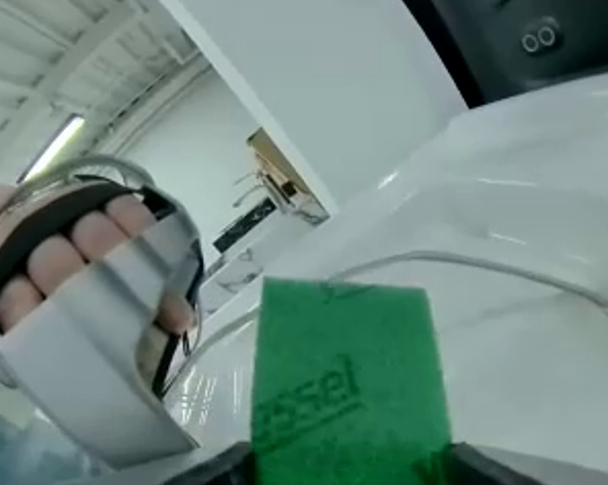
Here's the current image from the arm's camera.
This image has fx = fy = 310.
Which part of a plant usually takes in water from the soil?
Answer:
The roots
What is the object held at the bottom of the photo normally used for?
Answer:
It is normally used for scrubbing and cleaning surfaces.
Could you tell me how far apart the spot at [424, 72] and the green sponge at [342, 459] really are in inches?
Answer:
Roughly 18.0 inches
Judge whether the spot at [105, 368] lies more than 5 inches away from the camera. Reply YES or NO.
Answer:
NO
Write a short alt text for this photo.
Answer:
A gripper holds a green sponge over a glossy white surface while a hand grips a grey device at the left.
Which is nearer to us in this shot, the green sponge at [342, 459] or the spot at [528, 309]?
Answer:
The green sponge at [342, 459]
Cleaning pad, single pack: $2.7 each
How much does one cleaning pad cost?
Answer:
$2.7
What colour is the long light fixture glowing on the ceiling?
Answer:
Yellowish white
